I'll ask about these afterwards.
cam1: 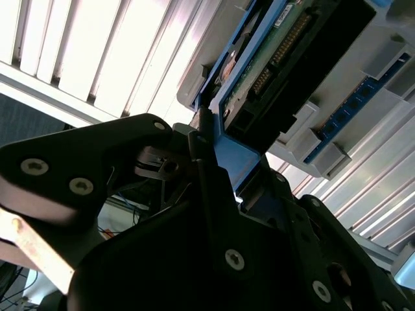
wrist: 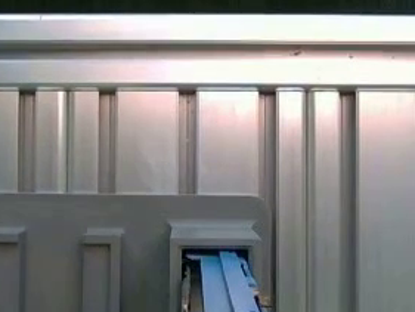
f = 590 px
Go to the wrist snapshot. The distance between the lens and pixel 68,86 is 11.3 inches.
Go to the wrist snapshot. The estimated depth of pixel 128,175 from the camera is 11.3 inches.
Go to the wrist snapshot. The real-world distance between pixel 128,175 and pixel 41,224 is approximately 1.8 inches.
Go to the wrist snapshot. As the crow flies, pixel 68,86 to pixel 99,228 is 2.8 inches.
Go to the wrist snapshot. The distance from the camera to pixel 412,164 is 11.5 inches.
